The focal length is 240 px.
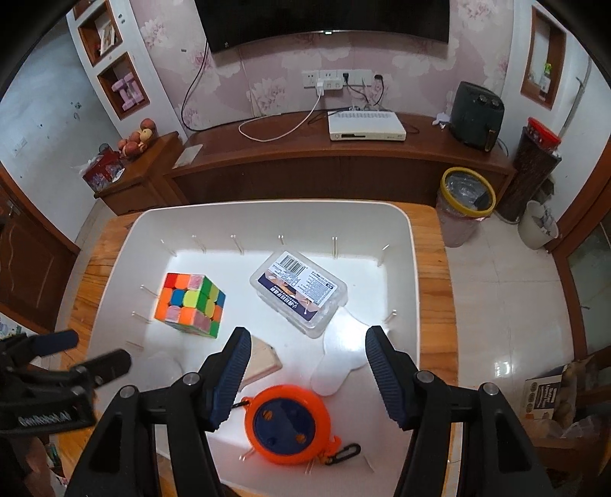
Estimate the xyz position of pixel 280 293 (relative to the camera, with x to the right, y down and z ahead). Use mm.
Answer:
(-28, 23, 225)

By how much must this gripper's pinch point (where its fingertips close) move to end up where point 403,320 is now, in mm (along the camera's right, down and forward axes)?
(74, 4, 46)

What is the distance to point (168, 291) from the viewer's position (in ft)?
0.710

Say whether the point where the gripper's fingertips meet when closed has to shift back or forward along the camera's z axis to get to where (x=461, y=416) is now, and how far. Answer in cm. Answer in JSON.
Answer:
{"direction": "back", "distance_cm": 7.3}

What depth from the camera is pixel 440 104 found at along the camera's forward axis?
0.859m

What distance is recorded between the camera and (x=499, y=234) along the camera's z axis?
0.973 m

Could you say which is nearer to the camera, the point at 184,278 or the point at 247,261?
the point at 184,278

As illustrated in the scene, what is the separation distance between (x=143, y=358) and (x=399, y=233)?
333mm

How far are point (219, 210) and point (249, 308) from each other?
0.112 meters

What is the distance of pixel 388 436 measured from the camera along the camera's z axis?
154 mm

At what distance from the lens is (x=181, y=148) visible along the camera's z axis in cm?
104.1

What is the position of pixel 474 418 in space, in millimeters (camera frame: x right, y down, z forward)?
(53, 48, 51)

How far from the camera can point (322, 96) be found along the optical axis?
2.904 feet

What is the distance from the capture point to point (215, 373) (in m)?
0.080

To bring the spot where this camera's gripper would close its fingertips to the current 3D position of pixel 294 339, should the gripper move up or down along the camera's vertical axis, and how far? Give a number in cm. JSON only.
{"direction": "down", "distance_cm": 3.4}

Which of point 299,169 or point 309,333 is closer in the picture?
point 309,333

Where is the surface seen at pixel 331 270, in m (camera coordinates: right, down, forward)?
(0.025, 0.001, 0.265)

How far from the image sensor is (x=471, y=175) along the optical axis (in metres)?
0.783

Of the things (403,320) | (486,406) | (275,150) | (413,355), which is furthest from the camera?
(275,150)

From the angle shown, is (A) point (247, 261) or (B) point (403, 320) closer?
(B) point (403, 320)

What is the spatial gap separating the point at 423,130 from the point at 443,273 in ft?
3.177

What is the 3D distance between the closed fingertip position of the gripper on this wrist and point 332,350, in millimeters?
88

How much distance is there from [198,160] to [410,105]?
109.5cm

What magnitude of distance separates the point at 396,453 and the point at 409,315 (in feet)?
0.353

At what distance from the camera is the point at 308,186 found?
3.397 feet

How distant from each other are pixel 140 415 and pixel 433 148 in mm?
1094

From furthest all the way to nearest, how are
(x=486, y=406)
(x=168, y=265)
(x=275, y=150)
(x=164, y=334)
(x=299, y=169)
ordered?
(x=299, y=169)
(x=275, y=150)
(x=168, y=265)
(x=164, y=334)
(x=486, y=406)
